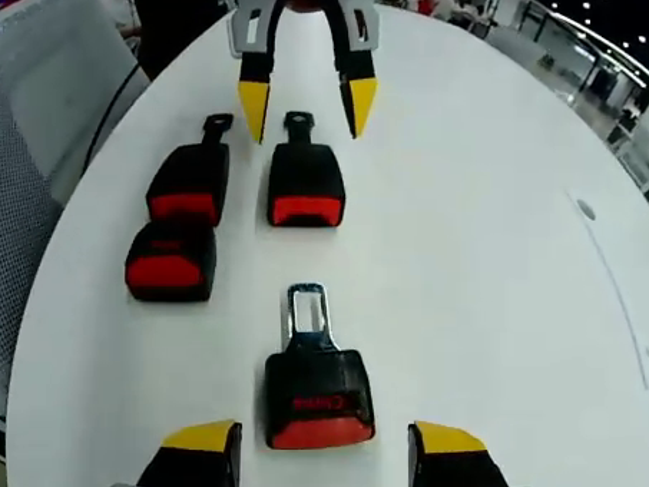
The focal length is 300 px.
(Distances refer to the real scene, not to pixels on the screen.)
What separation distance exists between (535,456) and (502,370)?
0.07 metres

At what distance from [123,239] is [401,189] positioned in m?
0.23

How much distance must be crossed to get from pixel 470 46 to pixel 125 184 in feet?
3.90

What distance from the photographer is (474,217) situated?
254mm

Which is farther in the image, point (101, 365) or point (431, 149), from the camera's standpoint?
point (431, 149)

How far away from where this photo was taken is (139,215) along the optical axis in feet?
0.66

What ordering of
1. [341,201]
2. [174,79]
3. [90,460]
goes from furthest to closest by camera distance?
1. [174,79]
2. [341,201]
3. [90,460]

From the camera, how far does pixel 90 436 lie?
0.11m

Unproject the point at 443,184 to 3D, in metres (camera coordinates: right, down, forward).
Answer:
(0.113, -0.059, 0.273)

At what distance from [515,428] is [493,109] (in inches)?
20.06

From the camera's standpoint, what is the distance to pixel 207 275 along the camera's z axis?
15.9cm

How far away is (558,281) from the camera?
0.747 feet

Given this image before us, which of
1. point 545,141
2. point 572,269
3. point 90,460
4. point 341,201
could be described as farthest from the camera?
point 545,141

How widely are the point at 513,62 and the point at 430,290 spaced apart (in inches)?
54.49

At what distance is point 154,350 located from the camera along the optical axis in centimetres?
14.6

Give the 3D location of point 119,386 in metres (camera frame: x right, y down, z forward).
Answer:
(-0.116, 0.077, 0.129)

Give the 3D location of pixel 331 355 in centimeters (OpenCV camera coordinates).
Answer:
(0.4, 5.4, 13.9)

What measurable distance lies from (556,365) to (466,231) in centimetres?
13.8

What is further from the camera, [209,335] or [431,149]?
[431,149]

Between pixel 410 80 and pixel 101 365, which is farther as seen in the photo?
pixel 410 80

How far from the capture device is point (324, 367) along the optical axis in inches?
5.24

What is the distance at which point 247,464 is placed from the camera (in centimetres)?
11.9

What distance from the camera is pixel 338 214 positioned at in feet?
0.67
